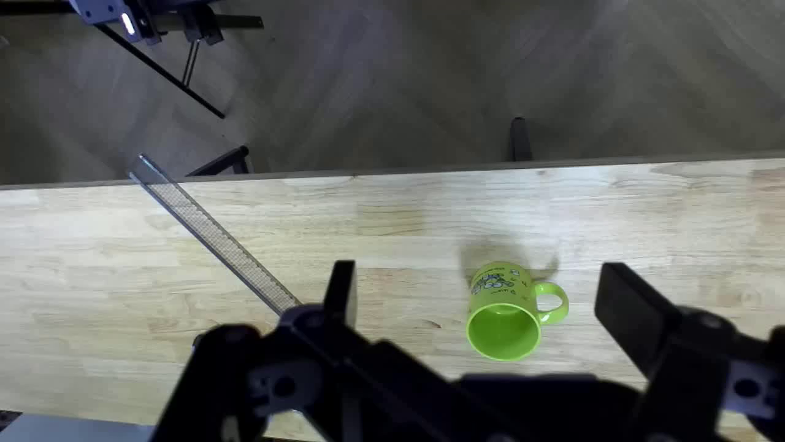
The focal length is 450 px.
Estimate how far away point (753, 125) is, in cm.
108.7
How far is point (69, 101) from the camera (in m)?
1.481
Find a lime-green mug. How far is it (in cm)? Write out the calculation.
Position in the image: (505, 321)
Edges: (488, 357), (530, 275)
Apparent size = √((530 - 488)² + (357 - 275)²) = 92 px
Actual size ≈ 11.6 cm
Distance = focal length · actual size / apparent size = 450 · 11.6 / 92 = 56.7 cm
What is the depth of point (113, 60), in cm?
137.2
